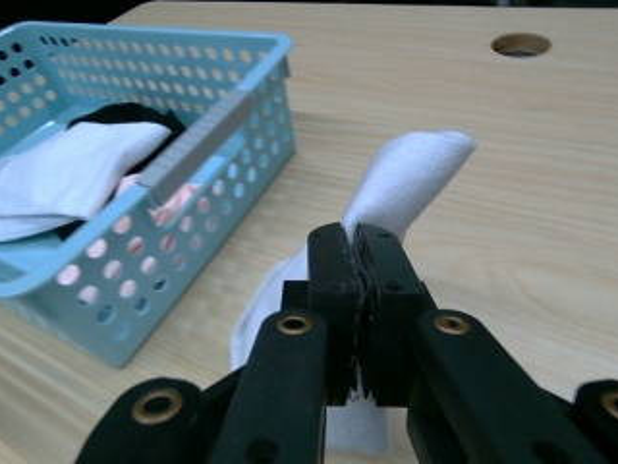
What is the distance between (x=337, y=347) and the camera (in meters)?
0.080

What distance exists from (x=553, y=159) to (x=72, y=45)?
389 mm

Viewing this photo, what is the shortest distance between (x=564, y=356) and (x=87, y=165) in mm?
296

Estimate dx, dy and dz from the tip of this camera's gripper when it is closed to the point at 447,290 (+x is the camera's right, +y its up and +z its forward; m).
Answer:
(0.061, -0.024, 0.103)

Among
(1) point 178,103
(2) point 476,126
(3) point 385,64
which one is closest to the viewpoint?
(2) point 476,126

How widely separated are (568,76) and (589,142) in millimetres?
87

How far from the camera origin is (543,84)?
32.6cm

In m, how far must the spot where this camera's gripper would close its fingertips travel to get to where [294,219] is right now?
0.158

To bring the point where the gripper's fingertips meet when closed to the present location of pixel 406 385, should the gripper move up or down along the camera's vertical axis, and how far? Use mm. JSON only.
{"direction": "down", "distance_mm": 22}

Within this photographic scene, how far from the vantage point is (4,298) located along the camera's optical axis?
149 mm

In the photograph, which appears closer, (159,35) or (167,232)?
(167,232)

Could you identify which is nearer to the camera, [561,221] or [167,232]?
[167,232]

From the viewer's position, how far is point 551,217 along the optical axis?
23.6 centimetres

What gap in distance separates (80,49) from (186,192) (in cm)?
19.5

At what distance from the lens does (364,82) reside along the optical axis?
370mm

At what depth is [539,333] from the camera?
0.192 m

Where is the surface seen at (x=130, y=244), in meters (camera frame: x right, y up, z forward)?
(-0.082, -0.006, 0.194)

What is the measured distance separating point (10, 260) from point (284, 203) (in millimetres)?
189

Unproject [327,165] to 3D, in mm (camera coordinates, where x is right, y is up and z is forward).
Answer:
(13, 47, 299)

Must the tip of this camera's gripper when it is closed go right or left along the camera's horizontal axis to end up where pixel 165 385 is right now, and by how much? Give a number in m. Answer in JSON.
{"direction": "left", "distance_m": 0.030}

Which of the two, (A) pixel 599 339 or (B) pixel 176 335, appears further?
(B) pixel 176 335

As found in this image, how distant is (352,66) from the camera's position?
39.4 cm

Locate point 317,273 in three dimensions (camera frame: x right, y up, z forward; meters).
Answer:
(0.002, -0.008, 0.085)

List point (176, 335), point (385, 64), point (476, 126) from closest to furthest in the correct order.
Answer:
1. point (176, 335)
2. point (476, 126)
3. point (385, 64)

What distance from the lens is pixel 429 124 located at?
31.3cm

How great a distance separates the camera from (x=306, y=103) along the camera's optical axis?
1.188 feet

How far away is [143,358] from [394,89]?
11.01 inches
